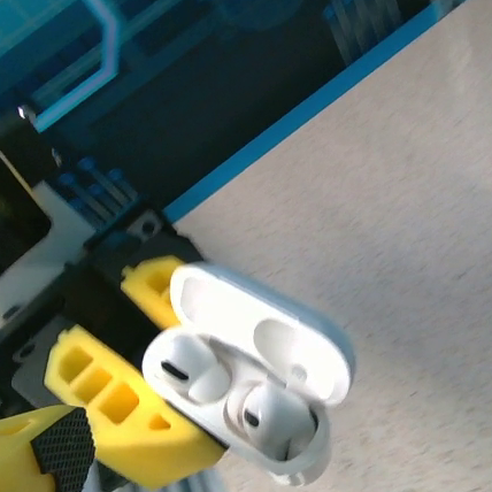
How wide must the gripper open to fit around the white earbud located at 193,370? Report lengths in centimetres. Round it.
A gripper closing on the white earbud located at 193,370 needs an opening of about 2cm.
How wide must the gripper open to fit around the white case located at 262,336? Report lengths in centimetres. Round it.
A gripper closing on the white case located at 262,336 needs an opening of about 5cm.
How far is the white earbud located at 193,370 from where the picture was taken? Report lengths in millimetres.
The camera sees the white earbud located at 193,370 at a depth of 119mm.
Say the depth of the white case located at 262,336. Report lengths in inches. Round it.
The range from the camera to the white case located at 262,336 is 5in.
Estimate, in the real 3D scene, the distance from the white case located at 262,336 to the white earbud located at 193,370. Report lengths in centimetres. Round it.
The estimated distance from the white earbud located at 193,370 to the white case located at 262,336 is 2cm.
